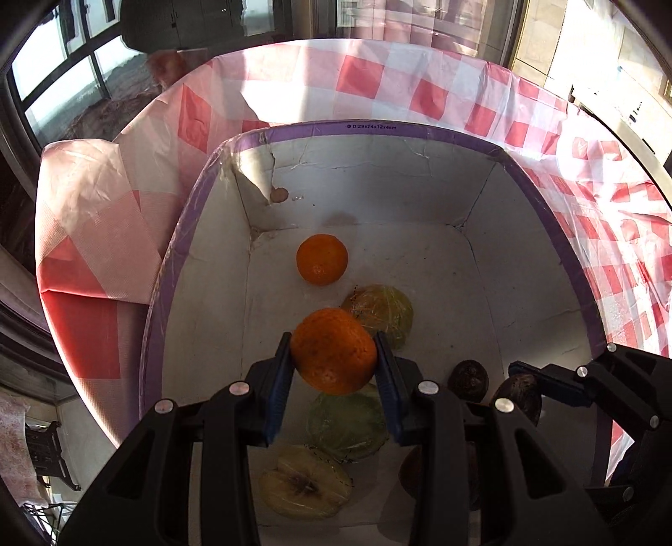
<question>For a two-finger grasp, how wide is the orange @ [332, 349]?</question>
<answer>Roughly 3.7 cm.</answer>
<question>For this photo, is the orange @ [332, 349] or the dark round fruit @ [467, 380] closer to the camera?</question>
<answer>the orange</answer>
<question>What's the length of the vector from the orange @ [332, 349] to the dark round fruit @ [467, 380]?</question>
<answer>Roughly 14.6 cm in a straight line.</answer>
